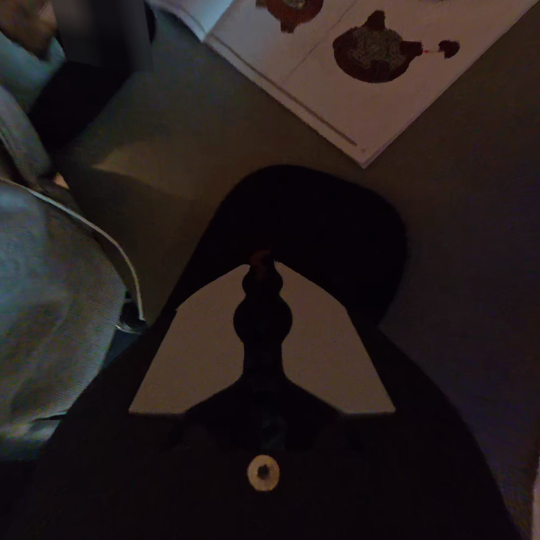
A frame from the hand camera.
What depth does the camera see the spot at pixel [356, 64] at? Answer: Somewhere near 19.3 centimeters.
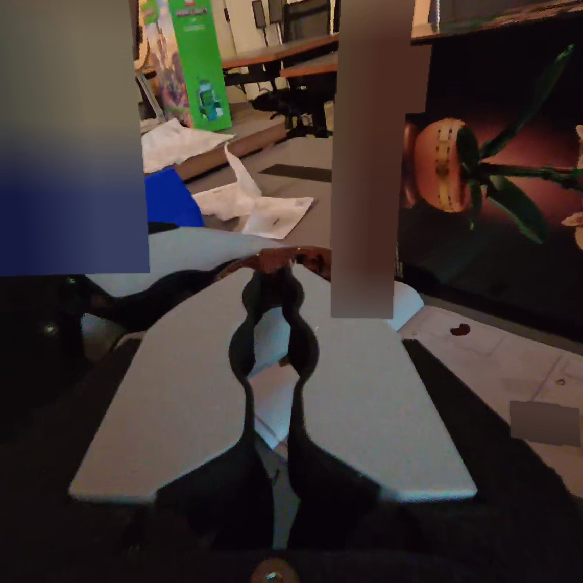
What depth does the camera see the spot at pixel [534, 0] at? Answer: Somewhere near 30.6 centimeters.
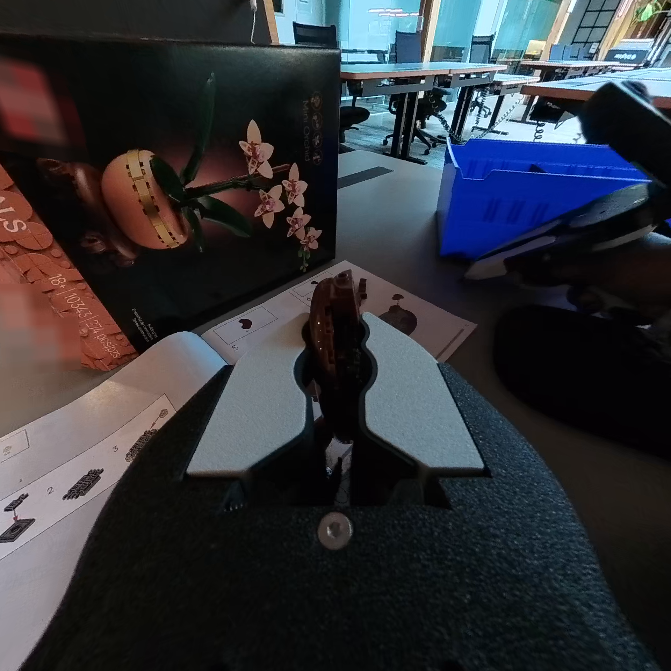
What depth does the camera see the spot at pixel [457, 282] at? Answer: Somewhere near 33.2 centimeters.
